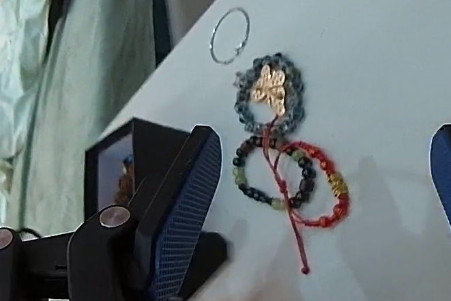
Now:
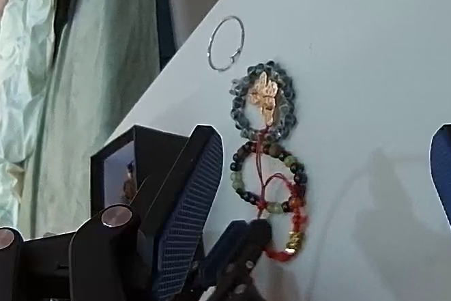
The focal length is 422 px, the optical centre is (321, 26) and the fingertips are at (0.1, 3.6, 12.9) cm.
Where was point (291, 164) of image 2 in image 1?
[299, 158]
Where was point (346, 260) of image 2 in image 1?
[351, 260]
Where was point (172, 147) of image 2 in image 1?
[170, 144]
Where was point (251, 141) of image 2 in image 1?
[256, 135]
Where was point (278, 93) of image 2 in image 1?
[287, 84]
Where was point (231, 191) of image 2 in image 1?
[233, 188]
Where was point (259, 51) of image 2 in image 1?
[265, 43]
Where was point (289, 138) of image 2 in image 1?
[297, 131]
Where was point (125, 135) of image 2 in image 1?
[123, 128]
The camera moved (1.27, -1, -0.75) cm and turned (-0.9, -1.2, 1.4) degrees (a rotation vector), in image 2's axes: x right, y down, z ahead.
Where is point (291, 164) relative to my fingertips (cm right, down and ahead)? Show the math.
Match in image 1: (299, 158)
Lens distortion: small
Corrected for the turn = (299, 158) rotated by (0.9, 1.2, -1.4) degrees = (311, 151)
Shift in x = 311 − 291 = 20 px
Pixels from centre = 311 − 321 = -10 px
Depth = (focal length × move right − pixels from centre × move ahead) / shift = (422 × 1.27 − (-10) × (-0.75)) / 20 = (535.94 − 7.5) / 20 = 528.44 / 20 = 26.4 cm
Right of the camera ≈ -1.9 cm
Down from the camera ≈ 8.9 cm
Offset = (right, down, depth) − fingertips = (-1.9, 8.9, 26.4) − (0.1, 3.6, 12.9) = (-2.0, 5.3, 13.5) cm
Is that point where the fingertips would close? no
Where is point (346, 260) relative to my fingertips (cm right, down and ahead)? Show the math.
Match in image 1: (351, 260)
Lens distortion: too large to triangulate
Depth ≈ 21.7 cm
Right of the camera ≈ 1.4 cm
Down from the camera ≈ 13.5 cm
Offset = (right, down, depth) − fingertips = (1.4, 13.5, 21.7) − (0.1, 3.6, 12.9) = (1.3, 9.9, 8.8) cm
Is that point where the fingertips would close? no
